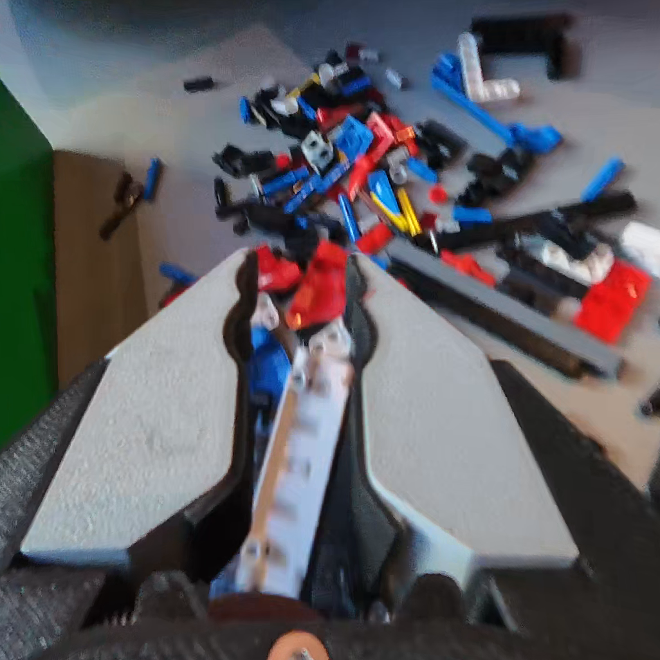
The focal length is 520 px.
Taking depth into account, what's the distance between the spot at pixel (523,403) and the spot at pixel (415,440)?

0.021 metres.

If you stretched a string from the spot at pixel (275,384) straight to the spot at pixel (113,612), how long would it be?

0.158 metres.

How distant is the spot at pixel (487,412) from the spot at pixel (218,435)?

0.043 metres.

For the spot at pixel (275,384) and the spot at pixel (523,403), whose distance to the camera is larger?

The spot at pixel (275,384).

